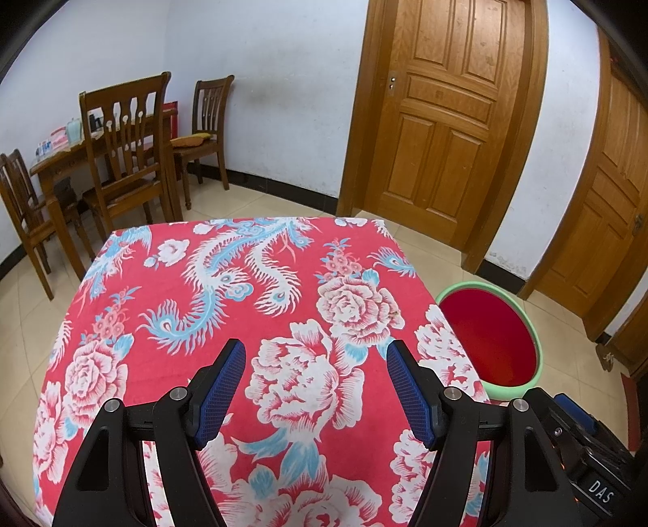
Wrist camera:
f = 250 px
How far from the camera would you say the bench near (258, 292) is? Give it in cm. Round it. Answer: Looks like 33 cm.
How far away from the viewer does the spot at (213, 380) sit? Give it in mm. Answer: Maybe 82 mm.
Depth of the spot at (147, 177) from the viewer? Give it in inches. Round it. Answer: It's 37 in away.
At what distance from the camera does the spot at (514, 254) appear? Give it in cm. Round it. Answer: Roughly 114 cm.
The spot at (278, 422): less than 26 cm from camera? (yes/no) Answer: Yes
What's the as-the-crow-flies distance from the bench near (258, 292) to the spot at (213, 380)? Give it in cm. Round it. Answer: Around 25 cm, point to point.
